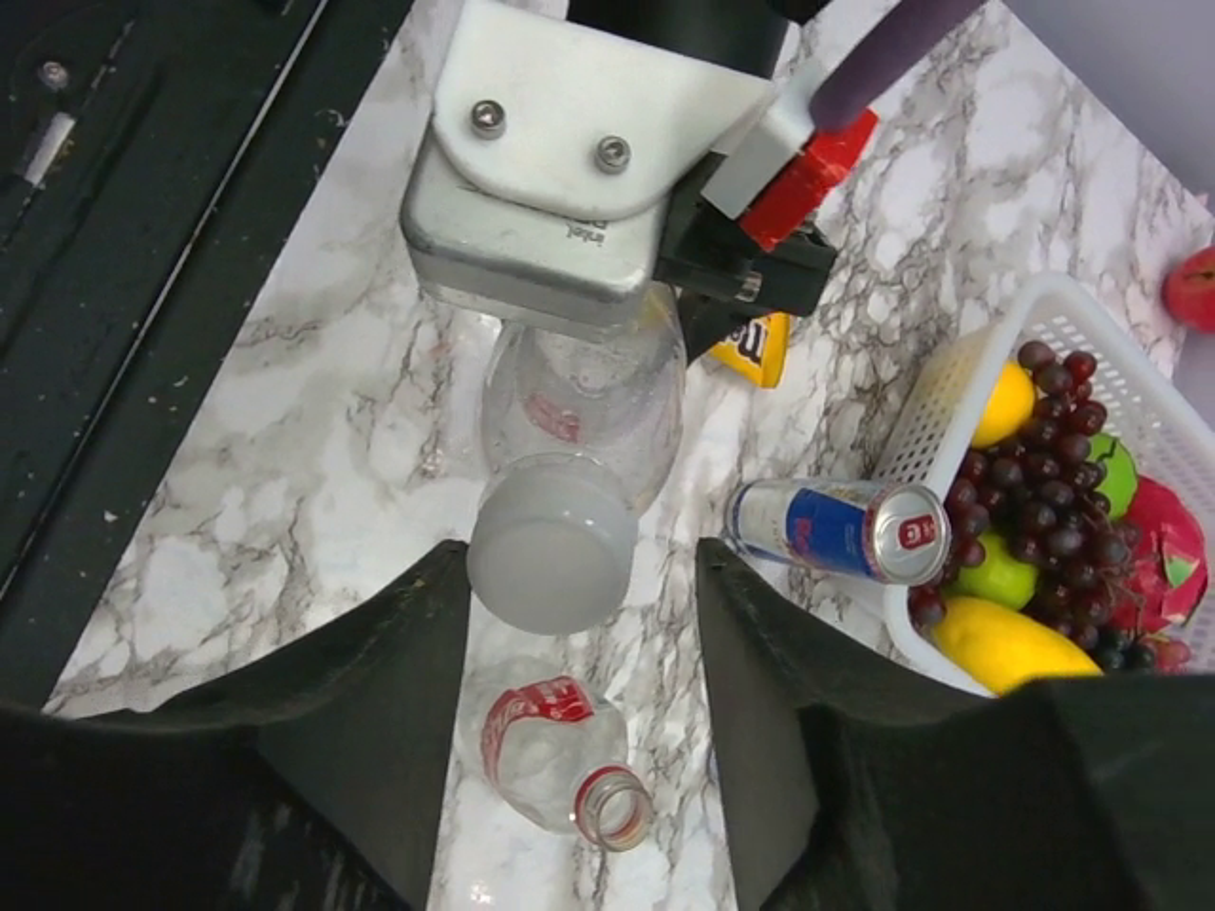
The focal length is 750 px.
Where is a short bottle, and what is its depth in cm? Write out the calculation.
Location: (545, 739)
Edges: (521, 811), (599, 697)
Span in pixels = √((599 − 521)² + (811 − 697)²) = 138 px
True span ≈ 6.0 cm
Distance = focal length × true span / span in pixels = 750 × 6.0 / 138 = 32.6 cm
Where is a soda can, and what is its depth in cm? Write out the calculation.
Location: (870, 530)
Edges: (834, 572), (841, 481)
Span in pixels = √((841 − 834)² + (572 − 481)²) = 91 px
True span ≈ 4.8 cm
Distance = focal length × true span / span in pixels = 750 × 4.8 / 91 = 39.6 cm
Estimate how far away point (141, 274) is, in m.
0.35
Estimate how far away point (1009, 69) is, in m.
0.60
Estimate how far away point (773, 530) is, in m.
0.43
